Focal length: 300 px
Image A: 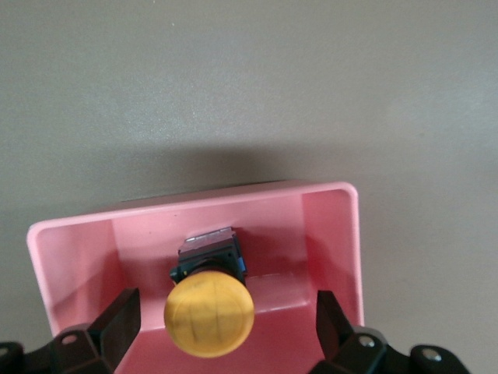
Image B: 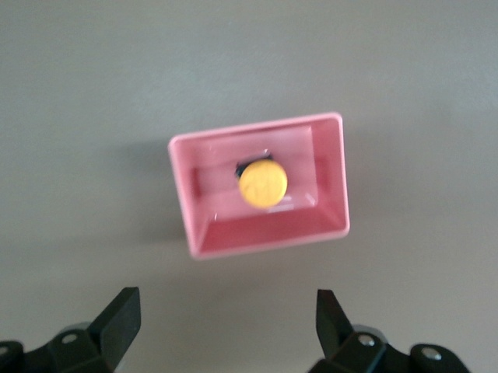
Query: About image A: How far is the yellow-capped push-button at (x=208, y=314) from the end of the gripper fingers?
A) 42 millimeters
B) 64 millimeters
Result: A
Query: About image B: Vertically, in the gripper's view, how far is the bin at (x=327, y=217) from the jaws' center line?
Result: 12 millimeters up
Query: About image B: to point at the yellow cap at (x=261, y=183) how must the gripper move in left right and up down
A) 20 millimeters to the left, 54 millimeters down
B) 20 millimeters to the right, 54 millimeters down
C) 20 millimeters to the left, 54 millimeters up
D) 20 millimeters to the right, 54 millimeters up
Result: D
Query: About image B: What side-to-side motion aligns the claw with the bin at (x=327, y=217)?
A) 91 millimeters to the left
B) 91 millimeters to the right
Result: B
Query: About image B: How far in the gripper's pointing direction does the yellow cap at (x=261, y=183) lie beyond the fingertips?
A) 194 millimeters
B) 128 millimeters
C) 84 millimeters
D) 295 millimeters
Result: C
